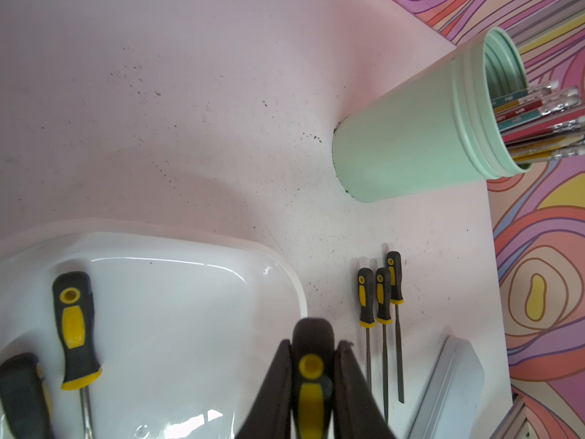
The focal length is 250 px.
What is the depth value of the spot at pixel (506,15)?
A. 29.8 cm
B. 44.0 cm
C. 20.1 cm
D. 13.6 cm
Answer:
B.
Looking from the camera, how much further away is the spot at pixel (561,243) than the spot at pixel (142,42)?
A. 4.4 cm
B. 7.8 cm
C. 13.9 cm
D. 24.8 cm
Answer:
D.
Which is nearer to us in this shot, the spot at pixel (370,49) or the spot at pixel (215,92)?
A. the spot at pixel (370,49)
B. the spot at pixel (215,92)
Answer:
B.
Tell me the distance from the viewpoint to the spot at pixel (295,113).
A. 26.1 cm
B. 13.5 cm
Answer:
A.
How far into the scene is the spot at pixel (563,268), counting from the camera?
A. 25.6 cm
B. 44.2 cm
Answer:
B.
